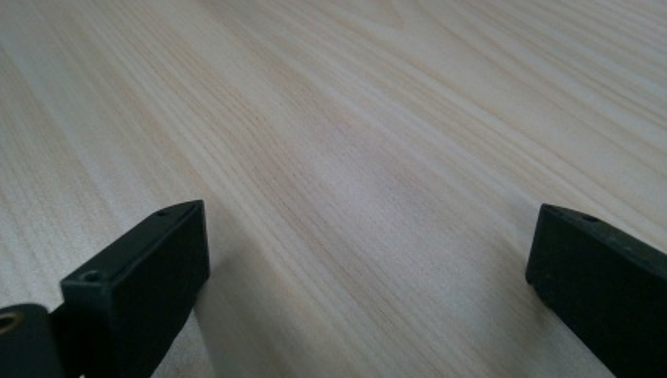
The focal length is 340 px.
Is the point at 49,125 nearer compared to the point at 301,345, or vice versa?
the point at 301,345

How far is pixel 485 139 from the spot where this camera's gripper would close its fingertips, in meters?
0.051

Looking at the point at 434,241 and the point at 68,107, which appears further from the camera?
the point at 68,107

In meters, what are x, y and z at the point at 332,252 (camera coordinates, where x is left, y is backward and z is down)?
(0.000, -0.101, 0.019)

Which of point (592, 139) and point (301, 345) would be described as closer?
point (301, 345)

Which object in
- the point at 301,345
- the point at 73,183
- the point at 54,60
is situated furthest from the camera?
the point at 54,60

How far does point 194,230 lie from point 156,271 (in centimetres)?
1.4

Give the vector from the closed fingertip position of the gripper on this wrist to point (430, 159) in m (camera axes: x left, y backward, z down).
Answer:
(-0.024, -0.003, -0.016)

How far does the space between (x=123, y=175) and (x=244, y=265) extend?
54 mm

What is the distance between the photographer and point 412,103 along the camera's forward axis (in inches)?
4.99

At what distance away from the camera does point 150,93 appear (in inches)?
5.12

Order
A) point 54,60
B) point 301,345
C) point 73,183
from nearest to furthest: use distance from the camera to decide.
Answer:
point 301,345 < point 73,183 < point 54,60

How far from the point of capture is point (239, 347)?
0.089 m

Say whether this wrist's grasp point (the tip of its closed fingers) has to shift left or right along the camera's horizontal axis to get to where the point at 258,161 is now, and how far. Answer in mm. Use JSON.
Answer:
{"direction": "left", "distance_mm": 34}

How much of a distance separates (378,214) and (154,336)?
0.067 meters

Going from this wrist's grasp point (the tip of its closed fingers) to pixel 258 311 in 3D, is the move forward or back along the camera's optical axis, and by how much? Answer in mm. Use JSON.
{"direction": "back", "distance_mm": 19}

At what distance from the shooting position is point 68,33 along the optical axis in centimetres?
14.7

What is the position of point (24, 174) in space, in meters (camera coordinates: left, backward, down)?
(0.104, -0.114, -0.005)

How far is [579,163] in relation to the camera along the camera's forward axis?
0.115 m

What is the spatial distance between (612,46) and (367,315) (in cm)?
14.9

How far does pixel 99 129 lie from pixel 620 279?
0.154 meters

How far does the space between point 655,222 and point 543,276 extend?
0.056 metres

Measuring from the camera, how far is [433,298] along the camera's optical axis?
95mm

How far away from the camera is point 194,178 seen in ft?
0.370

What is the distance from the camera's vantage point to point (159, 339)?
6.3 centimetres

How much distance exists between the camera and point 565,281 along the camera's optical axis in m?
0.074

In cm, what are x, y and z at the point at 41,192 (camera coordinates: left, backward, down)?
(9.5, -11.1, 0.1)
